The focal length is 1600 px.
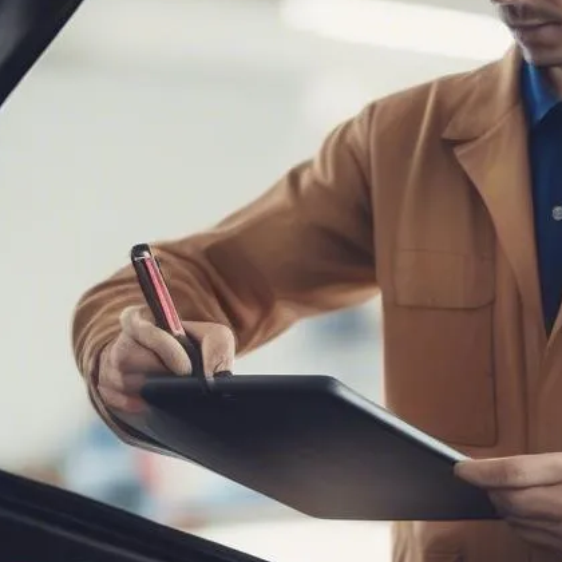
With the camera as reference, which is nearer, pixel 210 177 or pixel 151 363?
pixel 151 363

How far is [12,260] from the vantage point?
7.37 m

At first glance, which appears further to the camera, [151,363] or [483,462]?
[151,363]

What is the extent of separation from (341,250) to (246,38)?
6250mm

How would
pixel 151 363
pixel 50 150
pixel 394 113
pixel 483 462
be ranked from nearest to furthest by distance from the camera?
pixel 483 462 → pixel 151 363 → pixel 394 113 → pixel 50 150

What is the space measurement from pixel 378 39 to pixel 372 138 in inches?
253

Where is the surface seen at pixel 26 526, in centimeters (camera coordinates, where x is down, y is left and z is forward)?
(21, 22, 134)

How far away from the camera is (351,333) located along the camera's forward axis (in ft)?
25.3

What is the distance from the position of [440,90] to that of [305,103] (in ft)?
22.4

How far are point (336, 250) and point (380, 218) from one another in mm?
93

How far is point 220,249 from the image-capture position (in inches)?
59.7

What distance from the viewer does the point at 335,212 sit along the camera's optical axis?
4.91 ft

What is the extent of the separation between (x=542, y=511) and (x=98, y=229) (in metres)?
6.58

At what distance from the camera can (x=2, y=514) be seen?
1.36 m

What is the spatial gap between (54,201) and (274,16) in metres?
1.31

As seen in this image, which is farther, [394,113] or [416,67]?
[416,67]

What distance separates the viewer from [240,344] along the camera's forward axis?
153cm

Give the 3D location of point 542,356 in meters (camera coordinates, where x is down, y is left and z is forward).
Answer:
(0.06, -0.21, 1.31)

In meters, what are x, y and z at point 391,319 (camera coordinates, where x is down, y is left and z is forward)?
(0.03, -0.10, 1.41)

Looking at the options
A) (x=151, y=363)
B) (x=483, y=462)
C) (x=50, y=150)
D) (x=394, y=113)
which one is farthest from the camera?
(x=50, y=150)

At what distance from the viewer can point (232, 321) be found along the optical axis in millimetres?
1514

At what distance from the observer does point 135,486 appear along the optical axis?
23.1 feet

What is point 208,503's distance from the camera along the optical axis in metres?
7.43
